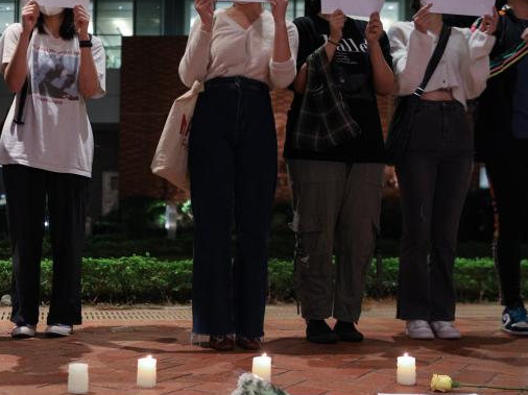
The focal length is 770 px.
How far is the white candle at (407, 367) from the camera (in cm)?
288.3
